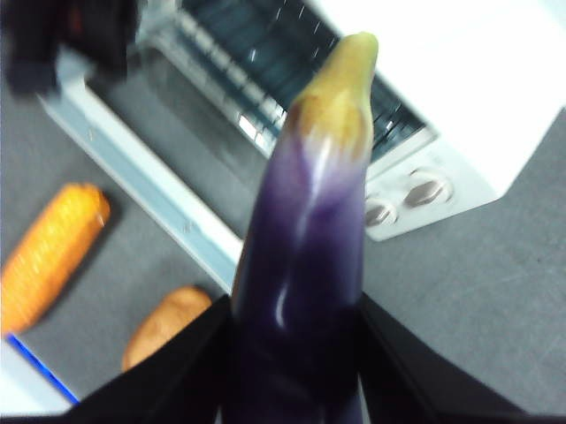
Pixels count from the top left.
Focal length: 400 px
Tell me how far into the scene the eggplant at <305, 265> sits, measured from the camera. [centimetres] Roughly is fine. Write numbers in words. Nine centimetres.
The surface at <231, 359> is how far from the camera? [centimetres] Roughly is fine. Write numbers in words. Ten centimetres.
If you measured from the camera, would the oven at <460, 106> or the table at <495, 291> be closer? The oven.
